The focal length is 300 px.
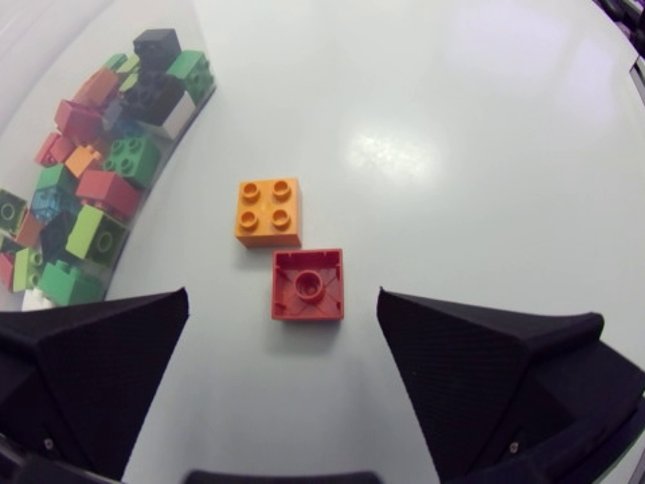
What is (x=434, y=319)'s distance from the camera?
0.08 metres

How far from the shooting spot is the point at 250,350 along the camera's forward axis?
147 mm

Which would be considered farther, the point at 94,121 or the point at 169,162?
the point at 169,162

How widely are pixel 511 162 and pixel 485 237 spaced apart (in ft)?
0.20

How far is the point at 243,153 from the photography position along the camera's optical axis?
0.18 m

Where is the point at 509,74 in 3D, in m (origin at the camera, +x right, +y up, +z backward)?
(0.167, 0.136, -0.195)

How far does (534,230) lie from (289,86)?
0.19 m

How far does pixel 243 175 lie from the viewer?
0.591 feet

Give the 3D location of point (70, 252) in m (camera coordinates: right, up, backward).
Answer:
(-0.133, -0.008, -0.122)

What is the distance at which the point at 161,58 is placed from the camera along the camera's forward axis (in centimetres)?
13.9

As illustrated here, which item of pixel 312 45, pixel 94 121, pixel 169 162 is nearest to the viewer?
pixel 94 121

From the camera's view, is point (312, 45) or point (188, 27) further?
point (312, 45)

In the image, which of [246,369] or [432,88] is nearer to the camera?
[246,369]

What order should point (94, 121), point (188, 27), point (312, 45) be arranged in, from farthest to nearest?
point (312, 45) > point (188, 27) > point (94, 121)

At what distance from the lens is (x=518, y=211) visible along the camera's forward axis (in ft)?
0.52

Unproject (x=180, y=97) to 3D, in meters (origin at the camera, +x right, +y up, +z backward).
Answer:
(-0.094, 0.098, -0.173)

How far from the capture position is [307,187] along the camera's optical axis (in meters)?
0.17

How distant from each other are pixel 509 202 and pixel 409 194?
0.221 feet

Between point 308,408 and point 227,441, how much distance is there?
48 millimetres

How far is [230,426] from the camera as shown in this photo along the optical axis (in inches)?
5.29

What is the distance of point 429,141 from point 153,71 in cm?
17.5

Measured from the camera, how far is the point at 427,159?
17.4 centimetres

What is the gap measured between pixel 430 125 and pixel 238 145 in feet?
0.42
